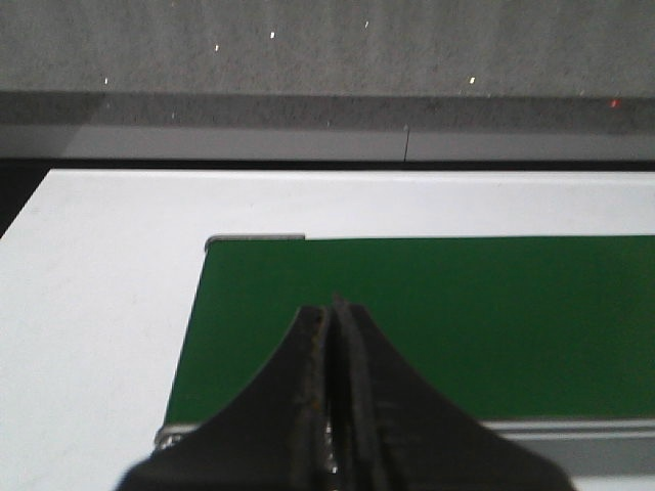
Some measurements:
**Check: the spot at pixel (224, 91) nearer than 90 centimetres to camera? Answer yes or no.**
Yes

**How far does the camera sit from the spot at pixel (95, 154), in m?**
0.593 metres

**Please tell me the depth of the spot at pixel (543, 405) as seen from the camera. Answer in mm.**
294 millimetres

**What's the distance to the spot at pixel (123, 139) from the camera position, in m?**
0.576 metres

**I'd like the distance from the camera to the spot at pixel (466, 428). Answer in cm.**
6.7 centimetres

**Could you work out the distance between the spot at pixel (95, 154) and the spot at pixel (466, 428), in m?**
0.610 metres

